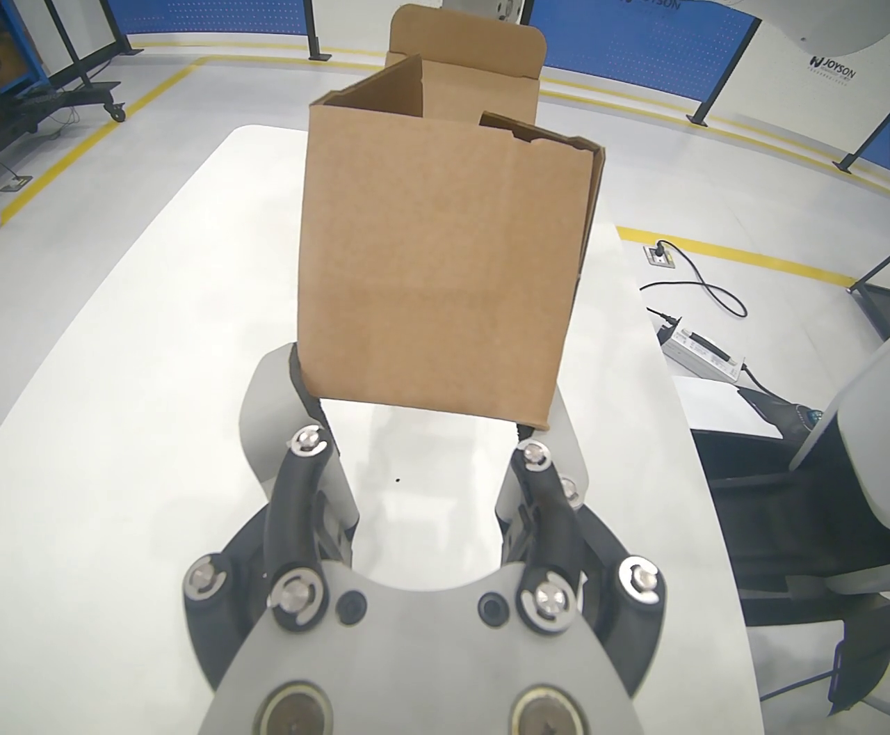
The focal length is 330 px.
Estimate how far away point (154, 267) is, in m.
0.336
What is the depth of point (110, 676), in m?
0.169
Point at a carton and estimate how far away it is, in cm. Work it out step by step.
Position in the image: (438, 272)
Endpoints: (304, 192), (589, 232)
Span in the image = sqrt((589 - 304)**2 + (232 - 192)**2) = 288 px
Physical span ~ 8.0 cm
Depth = focal length * physical span / span in the image = 330 * 8.0 / 288 = 9.2 cm
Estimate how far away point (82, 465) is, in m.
0.231
